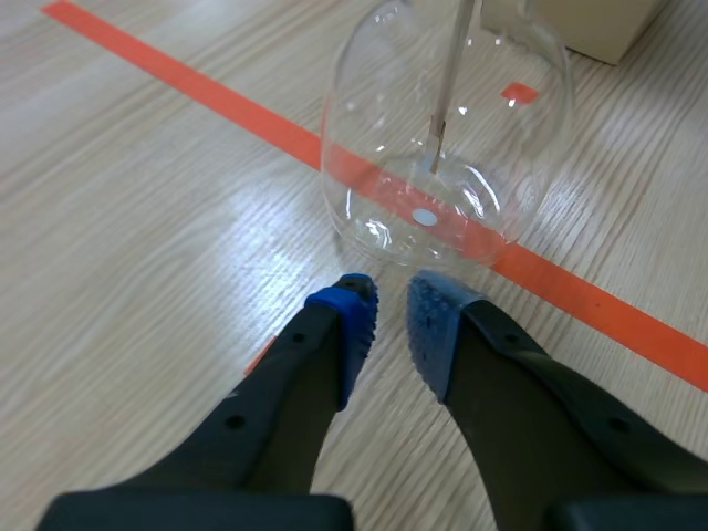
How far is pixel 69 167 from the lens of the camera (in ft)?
0.758

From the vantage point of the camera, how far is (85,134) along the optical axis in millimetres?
244

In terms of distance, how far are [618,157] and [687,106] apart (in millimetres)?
68

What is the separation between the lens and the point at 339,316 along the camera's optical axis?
0.117 metres

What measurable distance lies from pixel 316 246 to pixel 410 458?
0.328 ft

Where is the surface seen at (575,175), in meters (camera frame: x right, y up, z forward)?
(0.114, 0.052, 0.225)

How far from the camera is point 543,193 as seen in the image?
0.219 meters

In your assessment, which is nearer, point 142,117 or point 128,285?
point 128,285

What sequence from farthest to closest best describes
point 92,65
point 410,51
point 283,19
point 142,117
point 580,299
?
point 283,19
point 92,65
point 142,117
point 580,299
point 410,51

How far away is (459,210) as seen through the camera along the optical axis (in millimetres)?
212

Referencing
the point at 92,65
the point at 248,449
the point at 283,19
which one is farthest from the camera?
the point at 283,19

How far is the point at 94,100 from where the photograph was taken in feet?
0.852

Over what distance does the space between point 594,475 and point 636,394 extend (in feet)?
0.394

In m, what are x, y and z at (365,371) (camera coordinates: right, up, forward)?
(0.003, -0.038, 0.172)

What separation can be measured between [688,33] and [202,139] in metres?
0.327

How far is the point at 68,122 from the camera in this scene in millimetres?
249

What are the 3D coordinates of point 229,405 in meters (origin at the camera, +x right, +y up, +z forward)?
(-0.024, -0.024, 0.081)

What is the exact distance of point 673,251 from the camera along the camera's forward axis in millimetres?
200

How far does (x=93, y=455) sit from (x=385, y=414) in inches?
4.23

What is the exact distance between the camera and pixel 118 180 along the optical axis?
8.88 inches

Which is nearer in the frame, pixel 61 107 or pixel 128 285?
pixel 128 285

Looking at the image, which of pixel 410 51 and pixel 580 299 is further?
pixel 580 299
